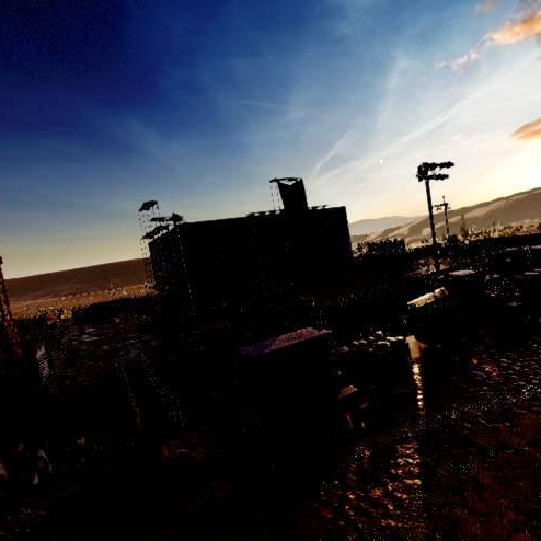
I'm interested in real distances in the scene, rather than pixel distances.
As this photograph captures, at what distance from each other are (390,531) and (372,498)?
1.18 meters

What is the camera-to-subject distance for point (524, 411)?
39.7 feet

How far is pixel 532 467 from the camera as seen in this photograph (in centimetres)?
934

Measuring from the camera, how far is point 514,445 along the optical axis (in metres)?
10.4

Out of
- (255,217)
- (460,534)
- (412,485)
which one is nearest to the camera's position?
(460,534)

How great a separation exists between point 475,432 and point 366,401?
4264 millimetres

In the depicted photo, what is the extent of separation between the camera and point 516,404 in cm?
1260

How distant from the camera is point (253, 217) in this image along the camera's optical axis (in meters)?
45.2

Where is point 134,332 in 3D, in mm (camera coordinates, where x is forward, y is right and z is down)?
(43657, -15920, 7326)

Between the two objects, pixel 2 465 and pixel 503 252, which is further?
pixel 503 252

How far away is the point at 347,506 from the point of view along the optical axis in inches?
377

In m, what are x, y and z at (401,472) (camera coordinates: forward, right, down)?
(10.41, 4.08, 6.19)

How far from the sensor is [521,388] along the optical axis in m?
13.6

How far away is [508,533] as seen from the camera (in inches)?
296

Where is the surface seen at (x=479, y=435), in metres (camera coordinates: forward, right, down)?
(11.18, 7.09, 5.54)

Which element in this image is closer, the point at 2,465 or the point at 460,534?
the point at 460,534

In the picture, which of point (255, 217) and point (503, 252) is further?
point (503, 252)

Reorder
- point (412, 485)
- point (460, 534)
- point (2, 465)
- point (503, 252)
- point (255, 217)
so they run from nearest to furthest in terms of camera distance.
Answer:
point (460, 534)
point (412, 485)
point (2, 465)
point (255, 217)
point (503, 252)

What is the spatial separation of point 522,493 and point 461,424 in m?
3.58

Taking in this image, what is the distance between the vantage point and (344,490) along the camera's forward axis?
10234 mm

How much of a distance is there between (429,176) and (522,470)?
57.6 feet

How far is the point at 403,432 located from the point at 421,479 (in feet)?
7.80

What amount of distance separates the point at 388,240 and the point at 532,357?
43804mm
